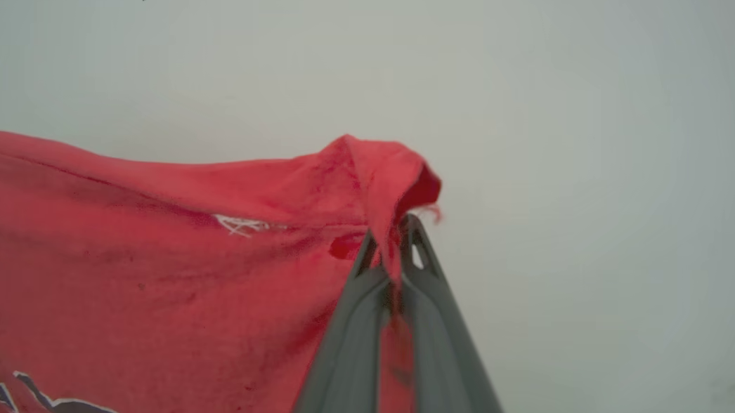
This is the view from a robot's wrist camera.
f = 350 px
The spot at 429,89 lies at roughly 362mm from the camera.
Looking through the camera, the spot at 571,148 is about 348mm away.
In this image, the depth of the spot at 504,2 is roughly 323mm.
